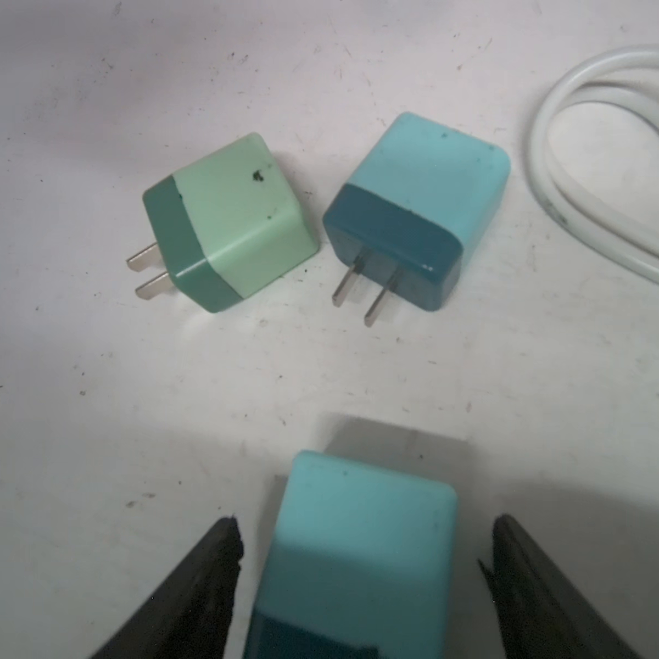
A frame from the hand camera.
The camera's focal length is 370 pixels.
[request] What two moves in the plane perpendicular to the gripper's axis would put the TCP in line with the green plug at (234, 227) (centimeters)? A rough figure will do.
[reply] You'd move 4 cm left and 6 cm up.
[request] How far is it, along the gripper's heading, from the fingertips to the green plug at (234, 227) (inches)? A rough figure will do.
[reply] Something like 2 in.
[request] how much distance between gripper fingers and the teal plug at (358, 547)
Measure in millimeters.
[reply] Roughly 15 mm.
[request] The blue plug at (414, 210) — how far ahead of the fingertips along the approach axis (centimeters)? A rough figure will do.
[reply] The blue plug at (414, 210) is 4 cm ahead.
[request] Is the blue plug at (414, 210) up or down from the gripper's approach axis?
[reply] It's up.
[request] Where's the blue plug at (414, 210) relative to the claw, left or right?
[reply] Right, that's it.
